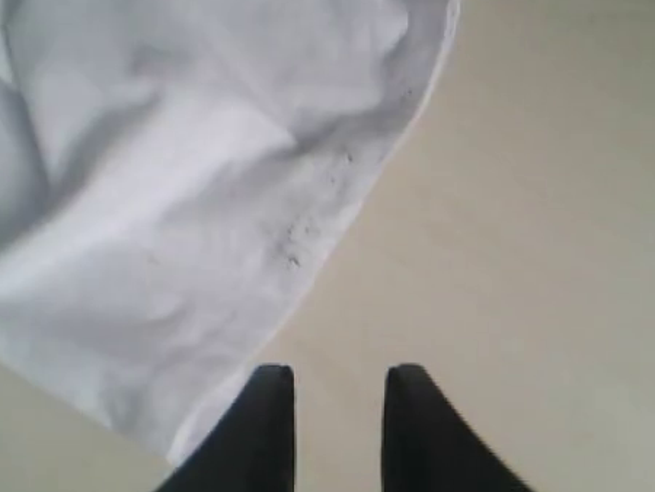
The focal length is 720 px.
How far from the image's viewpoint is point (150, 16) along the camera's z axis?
1.088 feet

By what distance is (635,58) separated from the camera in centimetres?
31.0

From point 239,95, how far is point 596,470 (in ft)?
0.703

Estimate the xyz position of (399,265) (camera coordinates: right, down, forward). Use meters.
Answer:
(0.031, 0.008, 0.303)

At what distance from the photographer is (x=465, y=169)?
308 mm

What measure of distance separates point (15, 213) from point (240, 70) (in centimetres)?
11.8

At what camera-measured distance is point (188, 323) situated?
1.003 feet

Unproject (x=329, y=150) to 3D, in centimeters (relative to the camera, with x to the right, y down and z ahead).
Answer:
(0.1, -4.2, 31.3)

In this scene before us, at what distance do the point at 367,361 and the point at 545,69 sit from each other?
0.149 metres

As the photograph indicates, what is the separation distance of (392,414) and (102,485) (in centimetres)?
23.2

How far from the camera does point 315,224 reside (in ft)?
1.012

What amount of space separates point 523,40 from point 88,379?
0.238 meters

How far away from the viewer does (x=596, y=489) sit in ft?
0.929

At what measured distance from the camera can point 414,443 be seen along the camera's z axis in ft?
0.297

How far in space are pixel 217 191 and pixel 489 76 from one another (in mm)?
130

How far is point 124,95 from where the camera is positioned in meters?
0.323

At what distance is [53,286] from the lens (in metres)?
0.312

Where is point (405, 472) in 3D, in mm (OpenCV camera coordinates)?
(10, 30, 95)
